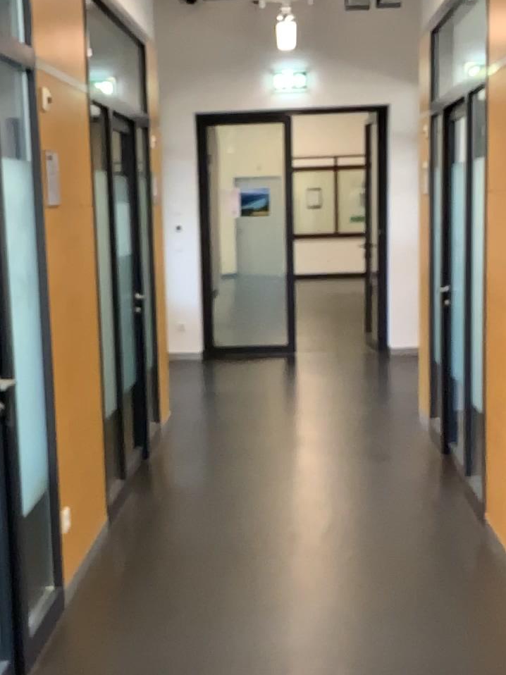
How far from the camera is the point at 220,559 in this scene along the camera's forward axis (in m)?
4.92

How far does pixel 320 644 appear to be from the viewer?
3.96m

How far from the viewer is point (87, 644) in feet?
13.2

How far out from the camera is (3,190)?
355 centimetres

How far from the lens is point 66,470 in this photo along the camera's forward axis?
4.83 m
